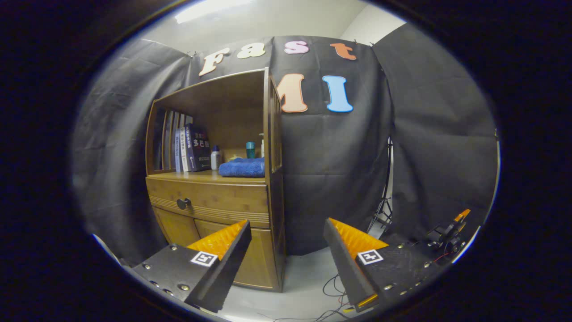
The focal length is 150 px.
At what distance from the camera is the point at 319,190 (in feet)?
2.572

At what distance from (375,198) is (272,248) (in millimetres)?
758

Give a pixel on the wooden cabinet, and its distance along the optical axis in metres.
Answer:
(214, 197), 0.381 metres

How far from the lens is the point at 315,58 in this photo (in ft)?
2.262

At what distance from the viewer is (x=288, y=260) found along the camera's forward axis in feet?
2.590

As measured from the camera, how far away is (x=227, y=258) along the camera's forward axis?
0.061m

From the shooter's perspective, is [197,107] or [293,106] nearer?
[197,107]

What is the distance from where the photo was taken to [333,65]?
2.283 ft

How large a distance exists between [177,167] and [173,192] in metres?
0.283

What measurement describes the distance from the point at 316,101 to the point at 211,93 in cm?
54.3

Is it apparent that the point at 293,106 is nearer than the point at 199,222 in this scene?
No

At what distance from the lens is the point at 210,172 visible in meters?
0.588

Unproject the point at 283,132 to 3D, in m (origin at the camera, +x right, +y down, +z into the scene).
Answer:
(-0.031, -0.205, 0.745)

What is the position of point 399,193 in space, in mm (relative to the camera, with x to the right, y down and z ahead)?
(705, 194, 723)

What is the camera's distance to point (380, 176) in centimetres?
81.3

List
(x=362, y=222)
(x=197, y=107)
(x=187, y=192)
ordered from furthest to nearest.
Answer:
(x=362, y=222), (x=197, y=107), (x=187, y=192)

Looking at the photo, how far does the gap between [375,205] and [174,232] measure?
45.55 inches

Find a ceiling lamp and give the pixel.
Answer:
(210, 7)

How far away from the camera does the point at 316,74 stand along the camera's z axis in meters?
0.707
